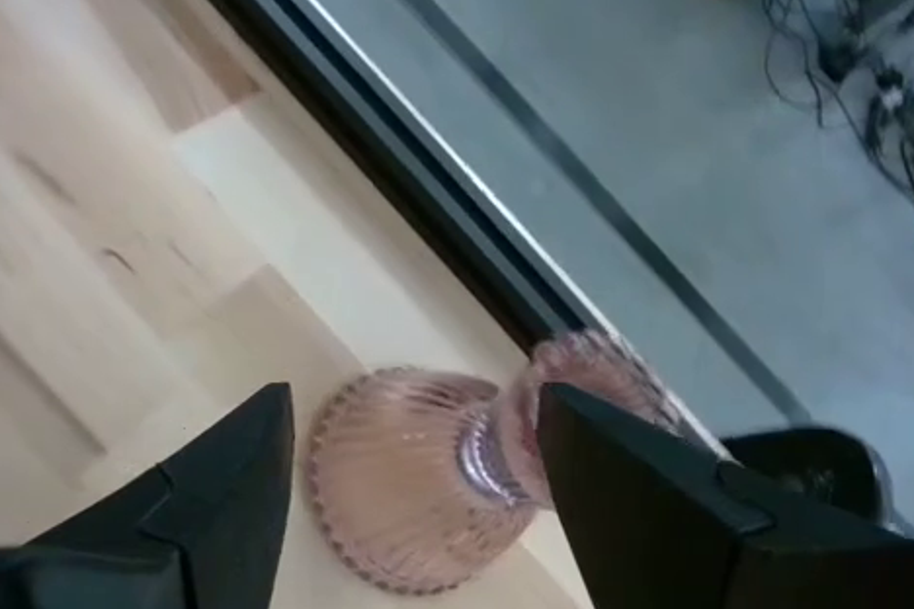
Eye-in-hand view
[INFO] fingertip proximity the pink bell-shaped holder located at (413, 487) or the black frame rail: the pink bell-shaped holder
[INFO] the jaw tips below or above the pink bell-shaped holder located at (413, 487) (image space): above
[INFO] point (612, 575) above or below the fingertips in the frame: below
